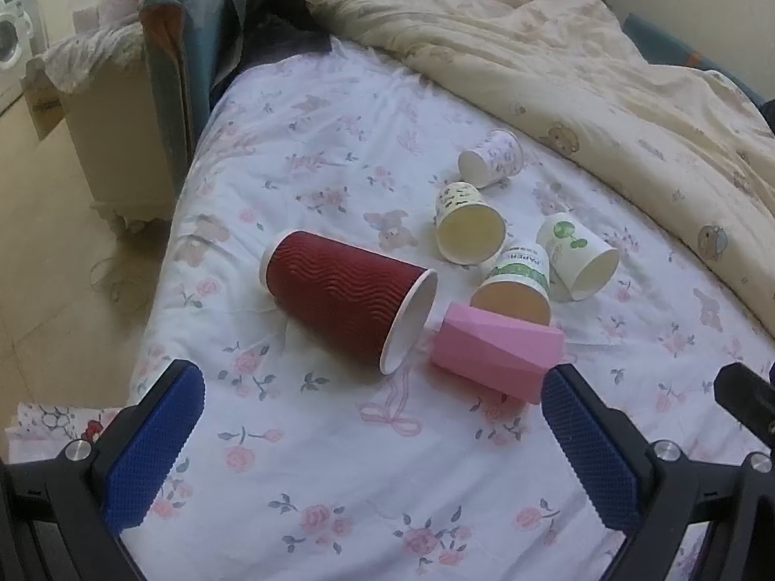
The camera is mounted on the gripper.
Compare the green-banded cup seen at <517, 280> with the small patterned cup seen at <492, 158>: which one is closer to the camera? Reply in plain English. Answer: The green-banded cup, it seems.
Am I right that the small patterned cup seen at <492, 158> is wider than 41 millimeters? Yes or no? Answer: yes
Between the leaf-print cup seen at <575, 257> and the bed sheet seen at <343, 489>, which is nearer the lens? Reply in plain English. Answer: The nearer one is the bed sheet.
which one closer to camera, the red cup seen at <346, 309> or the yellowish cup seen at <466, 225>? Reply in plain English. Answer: It looks like the red cup is nearer.
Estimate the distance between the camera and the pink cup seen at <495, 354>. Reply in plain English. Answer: 278 millimeters, roughly.
